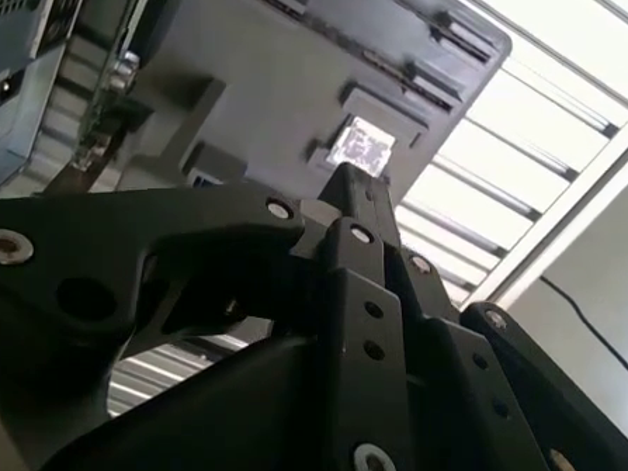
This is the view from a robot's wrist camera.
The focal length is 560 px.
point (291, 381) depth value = 8.0 cm.
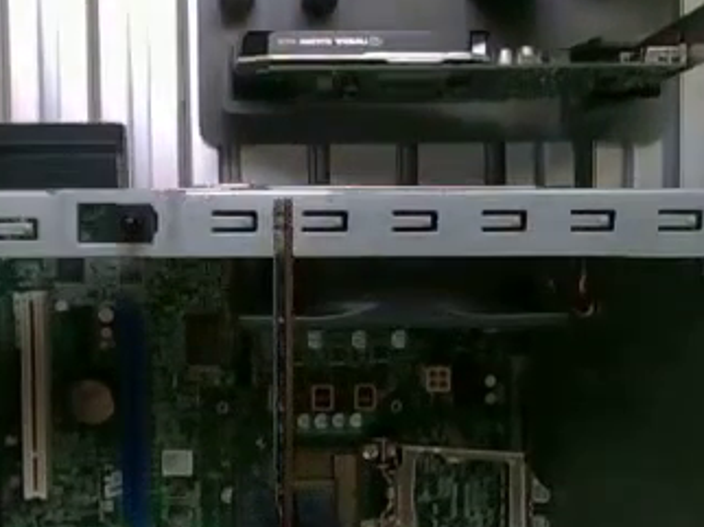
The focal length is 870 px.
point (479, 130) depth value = 39.1 cm.
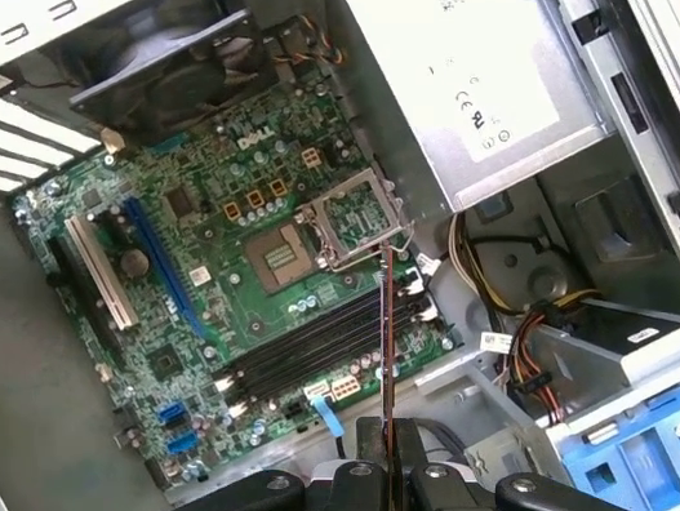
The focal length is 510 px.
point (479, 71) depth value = 22.5 cm.
